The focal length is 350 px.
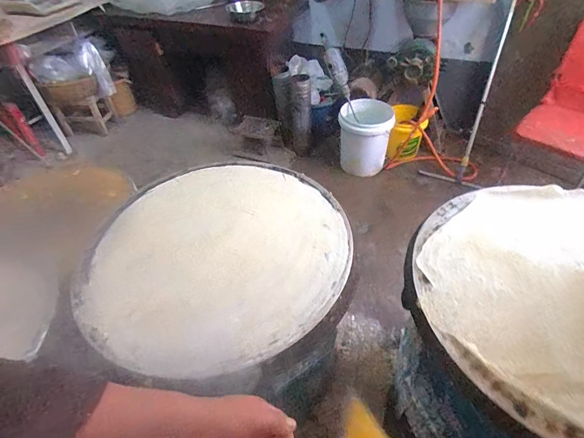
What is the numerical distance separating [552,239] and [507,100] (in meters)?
1.41

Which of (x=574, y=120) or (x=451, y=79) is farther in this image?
(x=451, y=79)

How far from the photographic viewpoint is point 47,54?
2.24 meters

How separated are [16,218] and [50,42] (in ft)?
4.91

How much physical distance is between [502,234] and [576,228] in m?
0.17

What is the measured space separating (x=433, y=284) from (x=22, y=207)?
142.2 cm

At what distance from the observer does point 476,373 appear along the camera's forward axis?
57.0 centimetres

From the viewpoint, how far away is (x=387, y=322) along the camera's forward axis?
1.41 metres

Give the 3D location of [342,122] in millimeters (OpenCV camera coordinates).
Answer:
(293, -560, 2004)

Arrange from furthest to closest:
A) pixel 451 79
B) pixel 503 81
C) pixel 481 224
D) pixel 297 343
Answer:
pixel 451 79 → pixel 503 81 → pixel 481 224 → pixel 297 343

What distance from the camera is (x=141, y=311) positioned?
71.4 cm

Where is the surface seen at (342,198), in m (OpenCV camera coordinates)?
(0.298, -0.117, 2.019)

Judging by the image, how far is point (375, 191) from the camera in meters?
2.02

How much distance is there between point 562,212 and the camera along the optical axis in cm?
79.6

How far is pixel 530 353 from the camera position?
57.7 centimetres

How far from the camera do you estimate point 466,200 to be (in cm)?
83.7

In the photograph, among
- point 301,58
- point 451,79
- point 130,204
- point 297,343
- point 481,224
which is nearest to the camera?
point 297,343

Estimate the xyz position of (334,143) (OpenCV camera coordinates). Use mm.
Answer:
(287, -501, 2320)

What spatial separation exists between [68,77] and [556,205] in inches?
108.06

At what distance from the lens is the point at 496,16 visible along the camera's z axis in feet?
6.11

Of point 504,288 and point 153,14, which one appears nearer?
point 504,288

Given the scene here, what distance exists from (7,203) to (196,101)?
1439 mm
